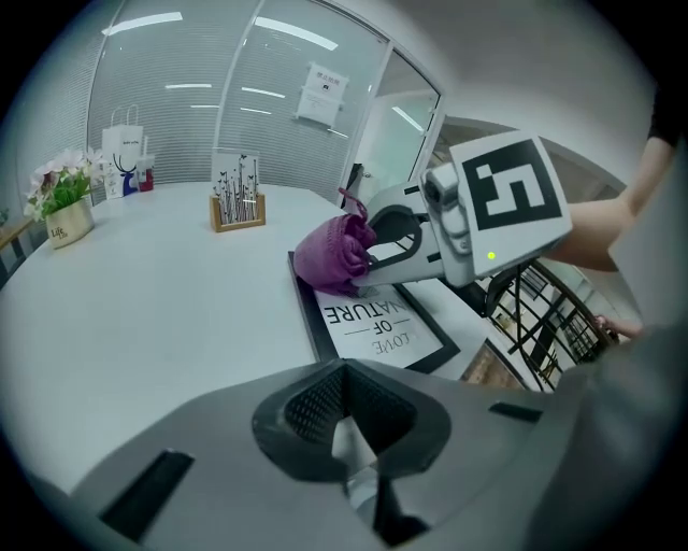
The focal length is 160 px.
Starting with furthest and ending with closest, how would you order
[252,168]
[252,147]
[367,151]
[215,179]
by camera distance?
[367,151]
[252,147]
[252,168]
[215,179]

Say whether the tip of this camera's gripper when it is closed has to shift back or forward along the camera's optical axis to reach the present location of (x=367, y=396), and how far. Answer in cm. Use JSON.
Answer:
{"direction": "back", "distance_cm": 3.3}

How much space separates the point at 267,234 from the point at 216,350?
226 mm

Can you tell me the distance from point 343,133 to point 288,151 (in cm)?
49.5

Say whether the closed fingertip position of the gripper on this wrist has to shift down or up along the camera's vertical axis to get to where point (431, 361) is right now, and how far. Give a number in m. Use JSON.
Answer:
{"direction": "down", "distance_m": 0.029}

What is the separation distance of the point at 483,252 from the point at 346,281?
12.6cm

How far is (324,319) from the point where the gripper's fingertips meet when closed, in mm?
47

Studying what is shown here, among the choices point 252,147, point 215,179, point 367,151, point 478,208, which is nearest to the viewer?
point 478,208

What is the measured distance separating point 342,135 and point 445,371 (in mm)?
1629

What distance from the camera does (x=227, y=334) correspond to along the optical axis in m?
0.113

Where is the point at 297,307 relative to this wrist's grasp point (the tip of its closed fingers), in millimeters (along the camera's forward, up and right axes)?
(50, 22, -55)

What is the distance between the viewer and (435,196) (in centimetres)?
10.8

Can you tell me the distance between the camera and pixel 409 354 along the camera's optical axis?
0.461ft

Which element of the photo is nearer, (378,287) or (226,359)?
(226,359)

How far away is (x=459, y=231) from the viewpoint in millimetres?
102

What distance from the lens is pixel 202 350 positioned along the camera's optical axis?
0.095 metres

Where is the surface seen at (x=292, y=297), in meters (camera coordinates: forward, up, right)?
(0.169, -0.022, -0.054)

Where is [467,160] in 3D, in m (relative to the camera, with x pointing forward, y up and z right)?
(0.080, 0.079, 0.085)

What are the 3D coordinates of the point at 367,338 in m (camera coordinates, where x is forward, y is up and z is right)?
(0.145, -0.058, 0.022)

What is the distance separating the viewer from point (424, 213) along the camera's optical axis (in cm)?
13.2

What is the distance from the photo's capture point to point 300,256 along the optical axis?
153 millimetres

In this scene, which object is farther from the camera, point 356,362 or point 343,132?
point 343,132

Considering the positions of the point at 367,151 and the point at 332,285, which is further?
the point at 367,151

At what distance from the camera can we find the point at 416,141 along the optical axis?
4.935ft

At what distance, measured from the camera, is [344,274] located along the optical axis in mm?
144

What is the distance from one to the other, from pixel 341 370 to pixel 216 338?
0.334ft

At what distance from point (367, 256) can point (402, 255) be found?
0.034 meters
